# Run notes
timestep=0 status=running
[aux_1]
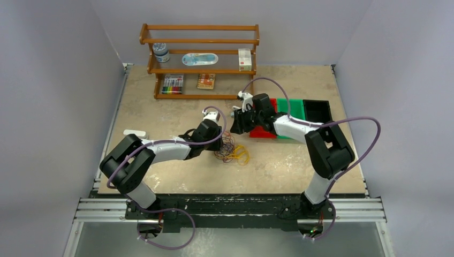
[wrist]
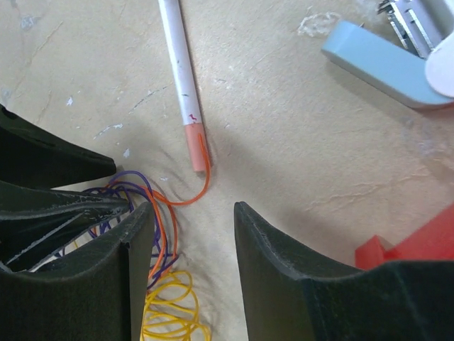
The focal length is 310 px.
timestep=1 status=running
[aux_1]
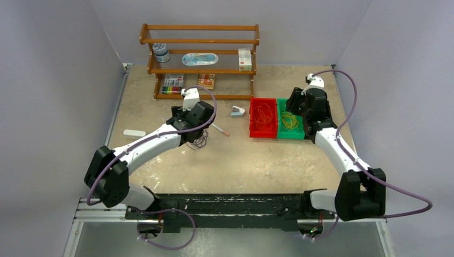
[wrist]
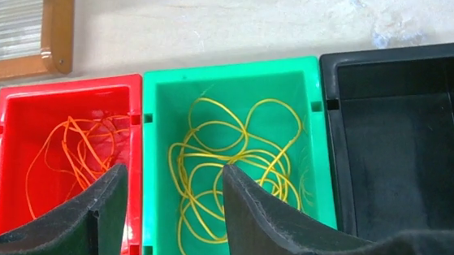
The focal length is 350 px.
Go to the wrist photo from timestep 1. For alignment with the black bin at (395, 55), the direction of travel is right.
